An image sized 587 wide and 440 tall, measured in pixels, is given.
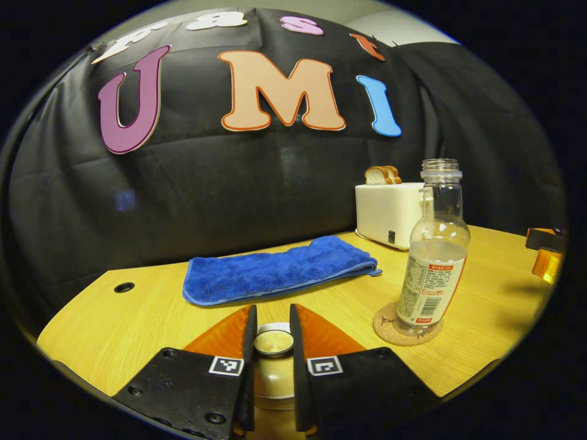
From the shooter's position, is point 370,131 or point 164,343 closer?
point 164,343

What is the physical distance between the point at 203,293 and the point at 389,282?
29.3 centimetres

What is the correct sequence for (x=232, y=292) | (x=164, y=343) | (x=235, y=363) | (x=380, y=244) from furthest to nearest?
(x=380, y=244) > (x=232, y=292) > (x=164, y=343) > (x=235, y=363)

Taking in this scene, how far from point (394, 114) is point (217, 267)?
0.77 m

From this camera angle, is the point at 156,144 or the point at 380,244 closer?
the point at 156,144

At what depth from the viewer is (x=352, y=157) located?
51.1 centimetres

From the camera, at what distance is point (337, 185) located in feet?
1.69

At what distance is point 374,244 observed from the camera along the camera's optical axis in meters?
0.47

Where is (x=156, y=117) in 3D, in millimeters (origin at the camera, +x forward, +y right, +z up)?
(267, -263, 237)

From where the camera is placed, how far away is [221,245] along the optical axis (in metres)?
0.47

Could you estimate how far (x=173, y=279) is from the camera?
34.7cm

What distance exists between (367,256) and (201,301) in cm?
28.3

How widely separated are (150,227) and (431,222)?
20.88 inches

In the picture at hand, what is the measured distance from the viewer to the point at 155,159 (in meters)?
0.35

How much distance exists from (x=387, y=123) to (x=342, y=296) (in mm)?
623

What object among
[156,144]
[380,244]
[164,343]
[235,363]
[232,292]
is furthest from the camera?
[380,244]

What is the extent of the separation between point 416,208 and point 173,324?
0.49 meters

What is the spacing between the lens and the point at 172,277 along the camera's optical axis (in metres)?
0.36

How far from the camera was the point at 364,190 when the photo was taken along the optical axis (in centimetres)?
47.4

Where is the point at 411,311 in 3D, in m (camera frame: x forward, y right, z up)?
(0.146, 0.117, -0.098)

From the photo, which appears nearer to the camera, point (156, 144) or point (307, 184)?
point (156, 144)

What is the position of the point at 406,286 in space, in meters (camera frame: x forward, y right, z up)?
(0.156, 0.111, -0.071)

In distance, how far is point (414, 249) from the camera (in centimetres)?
14.7
